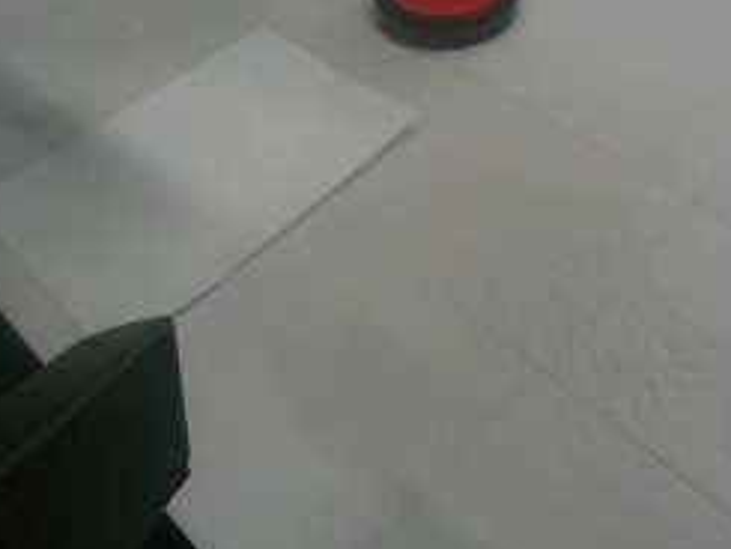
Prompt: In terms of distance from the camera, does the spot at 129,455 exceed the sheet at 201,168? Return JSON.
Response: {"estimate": false}

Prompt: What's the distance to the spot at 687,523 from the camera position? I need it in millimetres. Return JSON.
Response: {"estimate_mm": 169}

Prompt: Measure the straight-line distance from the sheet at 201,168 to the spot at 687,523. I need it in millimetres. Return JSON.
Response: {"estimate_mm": 216}

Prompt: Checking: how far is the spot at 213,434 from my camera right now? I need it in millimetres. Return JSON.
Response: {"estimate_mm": 205}

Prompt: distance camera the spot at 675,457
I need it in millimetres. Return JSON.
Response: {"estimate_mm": 179}

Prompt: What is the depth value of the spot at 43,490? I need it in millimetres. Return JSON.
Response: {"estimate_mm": 64}

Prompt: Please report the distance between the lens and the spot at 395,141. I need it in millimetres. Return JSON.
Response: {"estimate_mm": 265}

